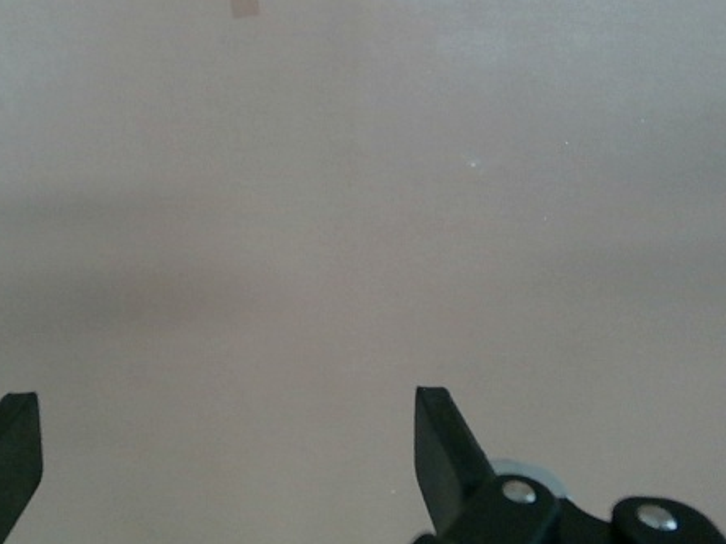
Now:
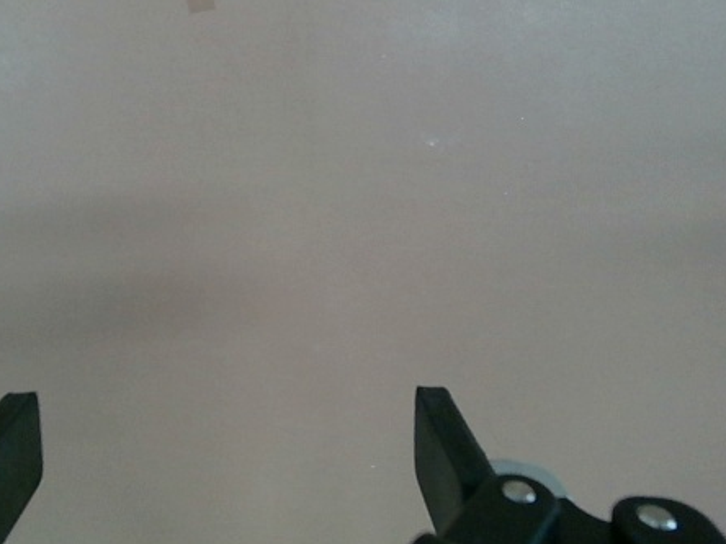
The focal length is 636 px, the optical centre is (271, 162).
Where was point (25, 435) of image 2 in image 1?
on the gripper
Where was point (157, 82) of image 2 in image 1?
[195, 86]
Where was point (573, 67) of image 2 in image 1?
[621, 94]
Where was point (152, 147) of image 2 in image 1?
[186, 153]
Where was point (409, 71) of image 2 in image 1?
[454, 89]
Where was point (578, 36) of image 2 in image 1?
[628, 63]
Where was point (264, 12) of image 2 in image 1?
[309, 20]
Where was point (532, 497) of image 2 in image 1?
on the gripper
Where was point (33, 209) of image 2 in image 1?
[59, 210]
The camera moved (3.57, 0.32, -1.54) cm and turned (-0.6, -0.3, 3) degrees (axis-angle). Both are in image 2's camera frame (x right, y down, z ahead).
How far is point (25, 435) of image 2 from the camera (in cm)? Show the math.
In image 1: it moves with the camera, so can't triangulate
Depth by eye ≈ 14.3 cm
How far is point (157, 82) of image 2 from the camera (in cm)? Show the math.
In image 1: (195, 86)
Lens distortion: small
With the camera's turn undone = (195, 86) rotated by (0.6, 0.3, -3) degrees = (194, 83)
Parallax in x = 194 − 157 = 37 px
Pixels from centre = 194 − 271 = -77 px
Depth = (focal length × move right − pixels from centre × move ahead) / parallax = (636 × 3.57 − (-77) × (-1.54)) / 37 = (2270.52 − 118.58) / 37 = 2151.94 / 37 = 58.2 cm
